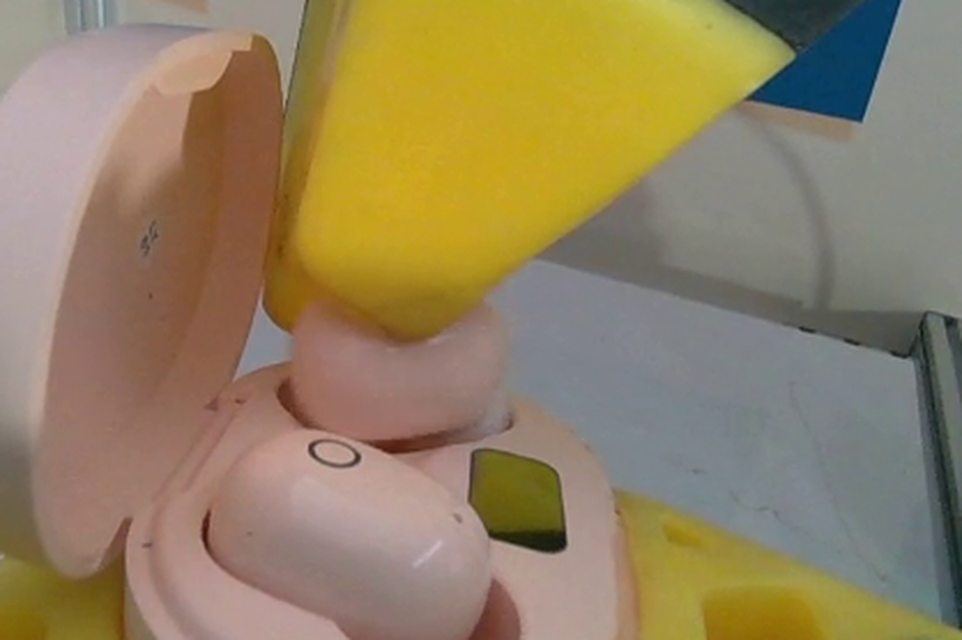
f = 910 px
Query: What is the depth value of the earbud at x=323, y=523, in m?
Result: Looks like 0.065m.
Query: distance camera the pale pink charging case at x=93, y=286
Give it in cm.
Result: I'd estimate 6.7cm.
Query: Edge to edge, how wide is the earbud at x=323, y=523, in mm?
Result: It measures about 13mm.
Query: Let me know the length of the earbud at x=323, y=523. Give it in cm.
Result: 2.1cm or so.
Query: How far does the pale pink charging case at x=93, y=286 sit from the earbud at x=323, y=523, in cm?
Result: My estimate is 2.4cm.
